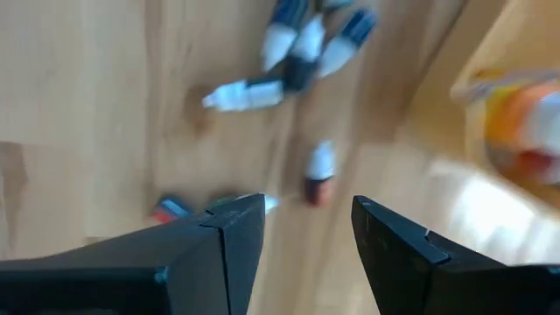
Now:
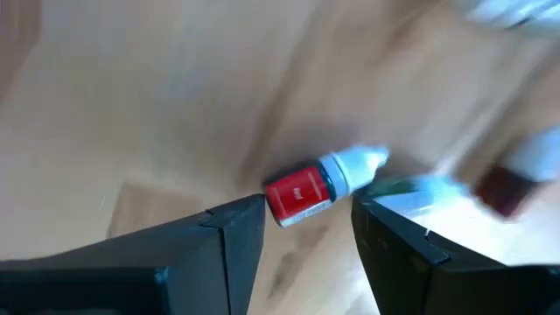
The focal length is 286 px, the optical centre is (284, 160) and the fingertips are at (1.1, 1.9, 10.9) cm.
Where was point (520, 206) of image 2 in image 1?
[321, 197]
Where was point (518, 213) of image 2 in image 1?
[321, 201]
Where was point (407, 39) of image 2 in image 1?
[205, 129]
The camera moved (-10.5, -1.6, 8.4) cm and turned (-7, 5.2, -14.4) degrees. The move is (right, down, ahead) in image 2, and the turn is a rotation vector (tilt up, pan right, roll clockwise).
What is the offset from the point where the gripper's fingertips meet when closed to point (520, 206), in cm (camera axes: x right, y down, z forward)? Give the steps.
Match in image 1: (321, 197)
Lens distortion: small
Corrected for the turn = (321, 197) rotated by (7, -5.2, 14.4) degrees = (289, 167)
Parallax in x = 289 - 520 = -231 px
Pixels from centre = 289 - 284 = 5 px
Depth = (focal length × move right - pixels from centre × move ahead) / parallax = (286 × (-10.5) - 5 × 8.4) / (-231) = (-3003 - 42) / (-231) = -3045 / (-231) = 13.2 cm
Right of the camera = (x - centre x) × depth / focal length = (520 - 284) × 13.2 / 286 = 10.9 cm
Down from the camera = (y - centre y) × depth / focal length = (206 - 160) × 13.2 / 286 = 2.1 cm
Offset = (right, down, depth) - fingertips = (10.9, 2.1, 13.2) - (1.1, 1.9, 10.9) = (9.8, 0.2, 2.3) cm
Would the fingertips close on that exact spot? no
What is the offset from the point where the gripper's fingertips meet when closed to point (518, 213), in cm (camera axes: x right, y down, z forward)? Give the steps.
Match in image 1: (321, 201)
Lens distortion: small
Corrected for the turn = (321, 201) rotated by (7, -5.2, 14.4) degrees = (288, 171)
Parallax in x = 288 - 518 = -230 px
Pixels from centre = 288 - 284 = 4 px
Depth = (focal length × move right - pixels from centre × move ahead) / parallax = (286 × (-10.5) - 4 × 8.4) / (-230) = (-3003 - 33.6) / (-230) = -3036.6 / (-230) = 13.2 cm
Right of the camera = (x - centre x) × depth / focal length = (518 - 284) × 13.2 / 286 = 10.8 cm
Down from the camera = (y - centre y) × depth / focal length = (213 - 160) × 13.2 / 286 = 2.4 cm
Offset = (right, down, depth) - fingertips = (10.8, 2.4, 13.2) - (1.1, 1.9, 10.9) = (9.7, 0.5, 2.3) cm
Would the fingertips close on that exact spot? no
